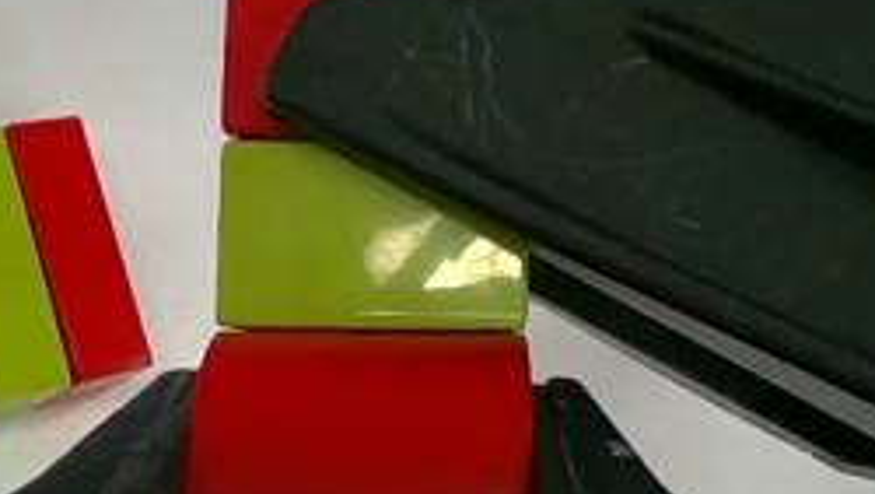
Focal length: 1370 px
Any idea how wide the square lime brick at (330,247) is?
1.5cm.

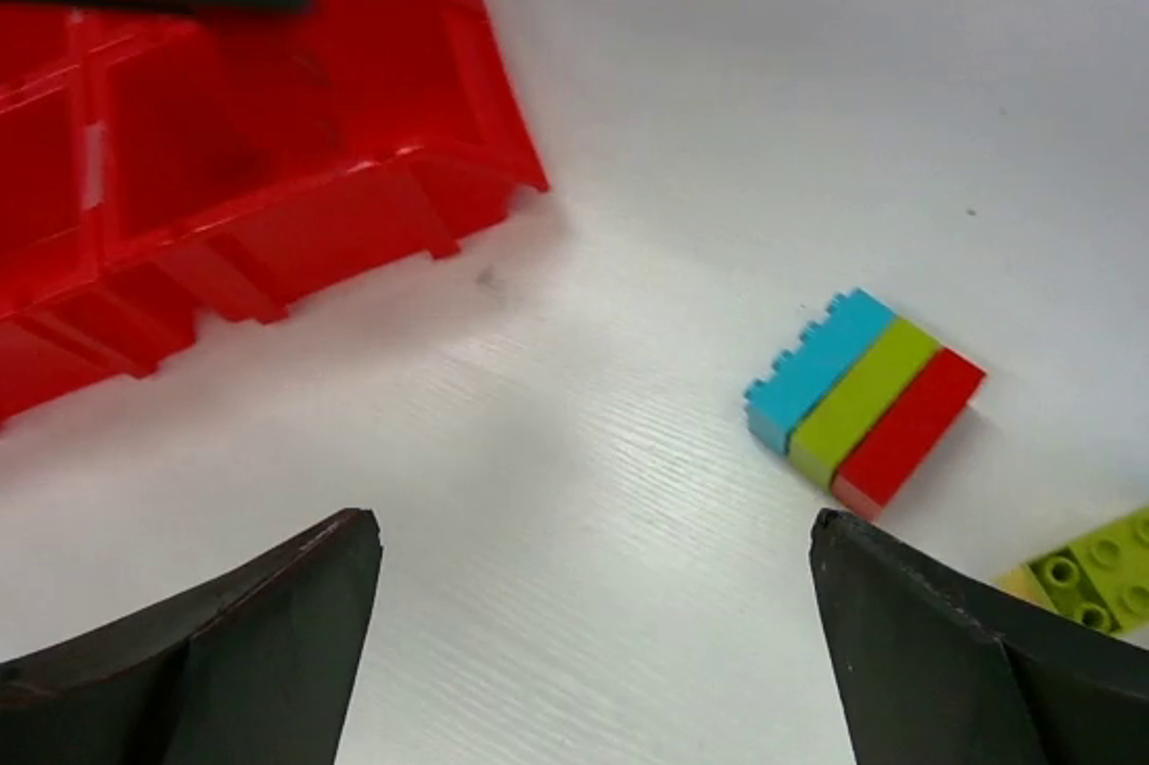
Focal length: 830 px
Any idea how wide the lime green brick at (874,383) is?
1.8cm.

